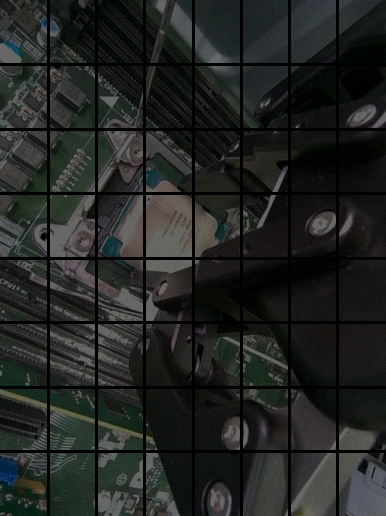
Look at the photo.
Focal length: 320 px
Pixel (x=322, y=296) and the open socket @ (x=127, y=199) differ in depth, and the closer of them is pixel (x=322, y=296).
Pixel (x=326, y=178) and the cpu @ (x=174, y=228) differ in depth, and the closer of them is pixel (x=326, y=178).
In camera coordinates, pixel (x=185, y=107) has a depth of 6.3 inches.
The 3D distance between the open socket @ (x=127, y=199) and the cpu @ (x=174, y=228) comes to 1.0 inches.
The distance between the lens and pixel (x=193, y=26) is 6.2 inches.
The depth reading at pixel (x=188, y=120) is 6.3 inches.
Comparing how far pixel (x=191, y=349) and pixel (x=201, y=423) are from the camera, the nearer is pixel (x=201, y=423).
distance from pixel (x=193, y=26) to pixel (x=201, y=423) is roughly 6.9 inches
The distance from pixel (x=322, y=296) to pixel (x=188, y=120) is 4.9 inches.
